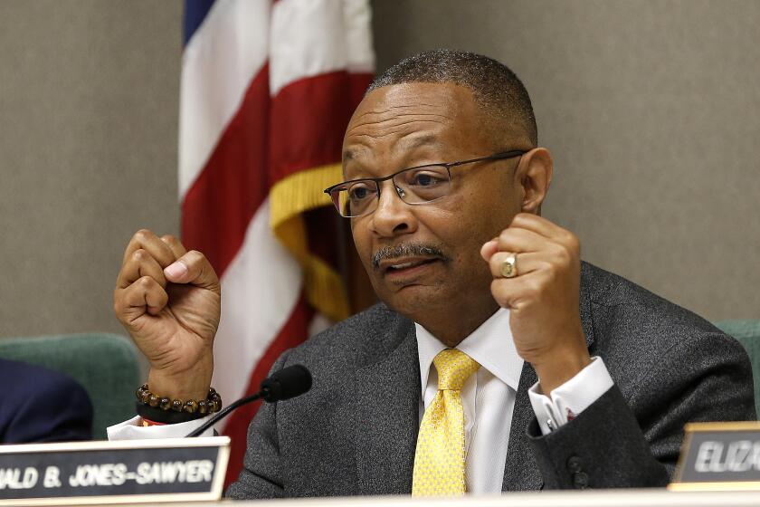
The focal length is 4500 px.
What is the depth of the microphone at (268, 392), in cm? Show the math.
Opposite edges: (188, 434), (312, 384)
Physical size across the view ≈ 10.6 cm
Size in pixels = sqrt((312 - 188)^2 + (434 - 384)^2) = 134 px
Depth = focal length * physical size / size in pixels = 4500 * 10.6 / 134 = 356.0 cm
